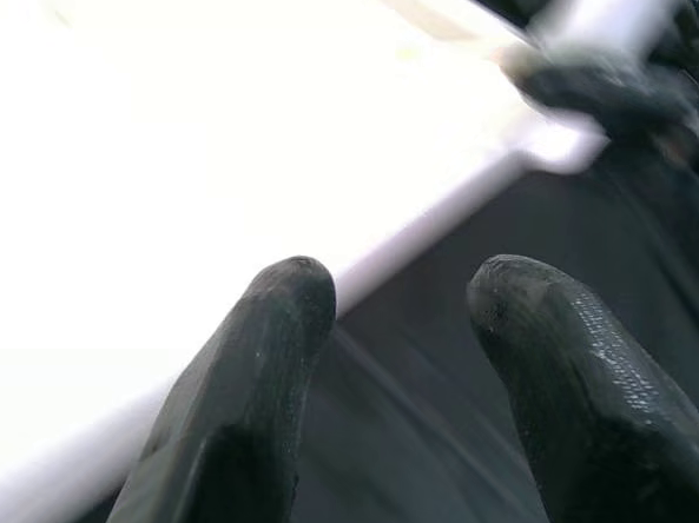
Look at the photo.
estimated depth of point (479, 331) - 99 millimeters
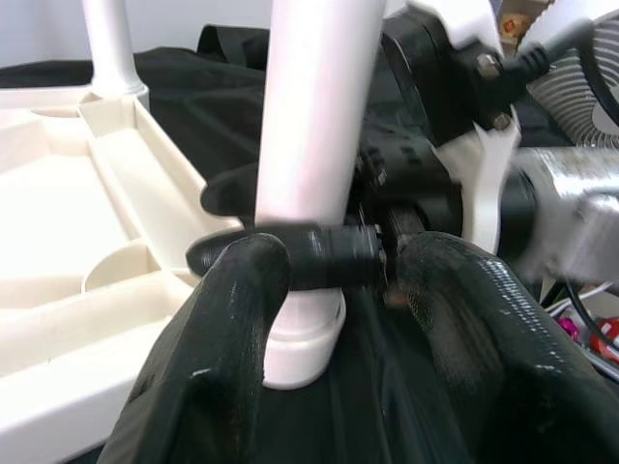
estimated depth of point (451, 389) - 72 millimeters
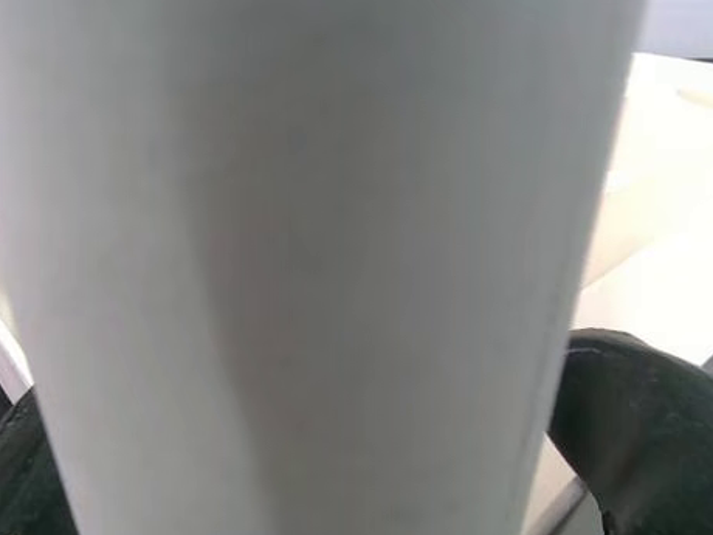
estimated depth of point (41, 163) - 52 millimeters
